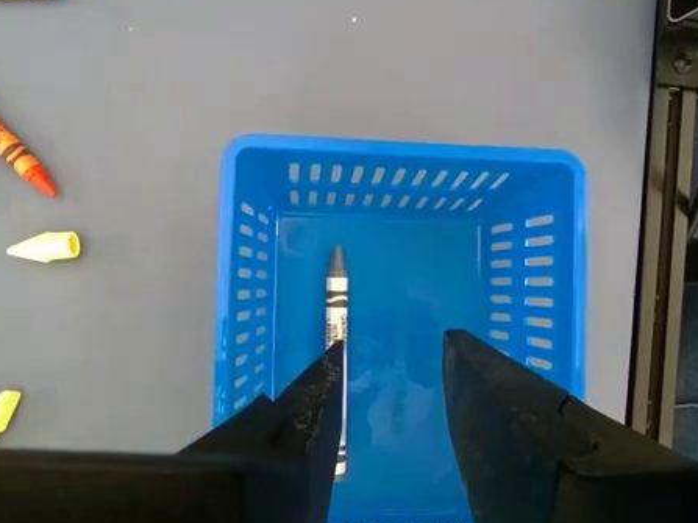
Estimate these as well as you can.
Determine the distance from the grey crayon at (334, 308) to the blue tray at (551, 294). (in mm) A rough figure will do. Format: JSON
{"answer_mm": 80}
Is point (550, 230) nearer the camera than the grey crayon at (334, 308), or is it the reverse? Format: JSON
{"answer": "point (550, 230)"}
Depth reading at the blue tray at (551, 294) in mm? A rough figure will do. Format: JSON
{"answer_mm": 170}
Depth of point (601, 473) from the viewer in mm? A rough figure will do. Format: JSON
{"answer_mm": 53}
